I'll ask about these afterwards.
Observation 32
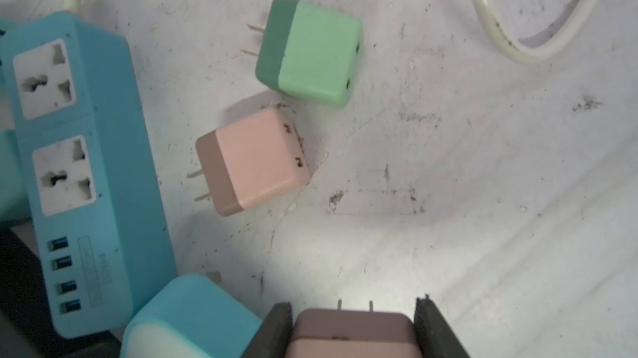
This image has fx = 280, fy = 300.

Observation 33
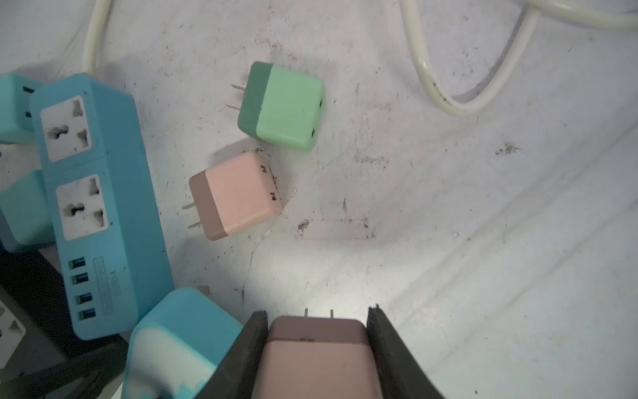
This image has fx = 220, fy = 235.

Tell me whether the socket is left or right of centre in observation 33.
Left.
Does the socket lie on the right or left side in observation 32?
Left.
